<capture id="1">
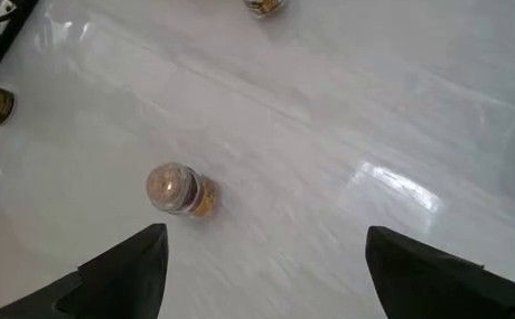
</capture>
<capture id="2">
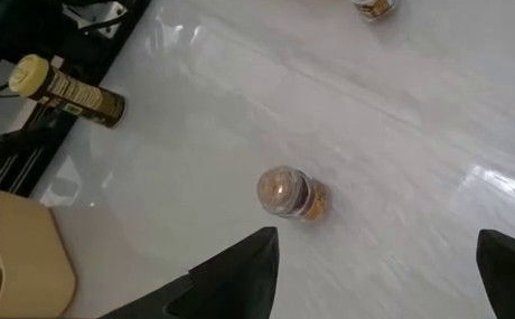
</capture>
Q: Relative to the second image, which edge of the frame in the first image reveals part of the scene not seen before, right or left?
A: right
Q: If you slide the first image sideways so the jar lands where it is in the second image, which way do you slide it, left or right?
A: right
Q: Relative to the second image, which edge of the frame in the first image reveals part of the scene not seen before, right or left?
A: right
